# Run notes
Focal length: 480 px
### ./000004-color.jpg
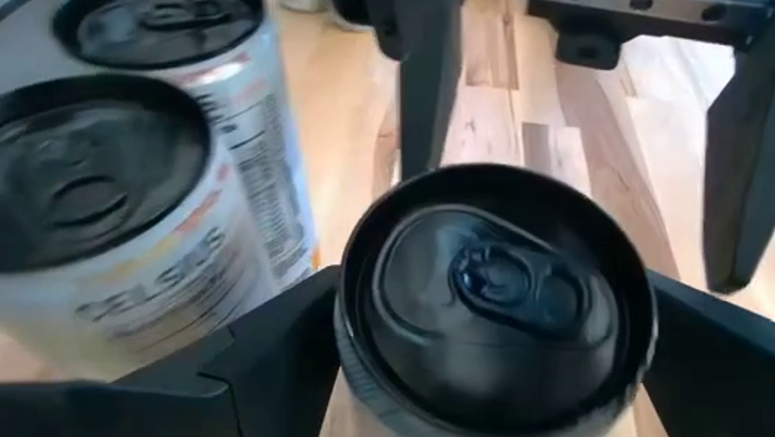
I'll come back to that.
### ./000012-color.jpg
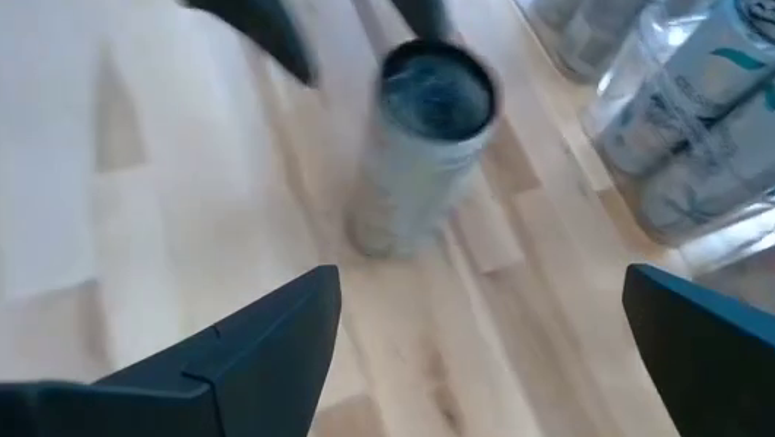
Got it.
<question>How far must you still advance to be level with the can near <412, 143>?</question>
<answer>10.9 cm</answer>
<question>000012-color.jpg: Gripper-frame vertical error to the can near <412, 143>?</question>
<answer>up: 0.6 cm</answer>
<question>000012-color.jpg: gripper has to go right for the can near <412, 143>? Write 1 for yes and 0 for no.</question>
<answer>0</answer>
